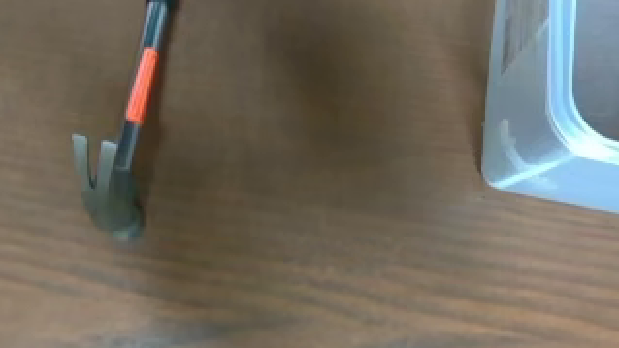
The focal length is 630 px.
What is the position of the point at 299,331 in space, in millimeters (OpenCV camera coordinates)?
(-4, 69, 271)

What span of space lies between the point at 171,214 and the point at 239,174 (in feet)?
0.116

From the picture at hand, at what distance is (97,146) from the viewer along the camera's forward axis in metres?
0.282

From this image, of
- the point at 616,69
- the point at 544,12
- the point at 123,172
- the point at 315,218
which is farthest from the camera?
the point at 616,69

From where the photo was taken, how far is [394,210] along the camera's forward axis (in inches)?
11.39

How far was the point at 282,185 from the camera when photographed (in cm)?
28.7

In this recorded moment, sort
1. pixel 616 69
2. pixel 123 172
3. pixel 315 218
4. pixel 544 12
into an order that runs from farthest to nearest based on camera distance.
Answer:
pixel 616 69, pixel 315 218, pixel 123 172, pixel 544 12

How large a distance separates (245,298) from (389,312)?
64 millimetres

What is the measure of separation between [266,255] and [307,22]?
0.374ft

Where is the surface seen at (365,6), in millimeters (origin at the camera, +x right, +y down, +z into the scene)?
(27, -81, 313)

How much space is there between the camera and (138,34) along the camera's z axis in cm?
29.7

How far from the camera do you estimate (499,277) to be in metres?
0.287

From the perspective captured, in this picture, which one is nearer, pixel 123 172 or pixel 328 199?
pixel 123 172

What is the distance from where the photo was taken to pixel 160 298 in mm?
268

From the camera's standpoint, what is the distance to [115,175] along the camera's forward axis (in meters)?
0.254

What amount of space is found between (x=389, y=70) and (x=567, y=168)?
0.108 meters

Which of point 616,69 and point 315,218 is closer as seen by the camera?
point 315,218

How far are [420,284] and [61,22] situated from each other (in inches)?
8.06

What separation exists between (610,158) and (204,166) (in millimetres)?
164

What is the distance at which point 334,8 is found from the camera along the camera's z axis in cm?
31.1

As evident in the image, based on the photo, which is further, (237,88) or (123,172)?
(237,88)

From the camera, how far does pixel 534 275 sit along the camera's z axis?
289 millimetres

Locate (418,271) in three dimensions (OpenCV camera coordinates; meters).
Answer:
(0.049, 0.044, 0.284)
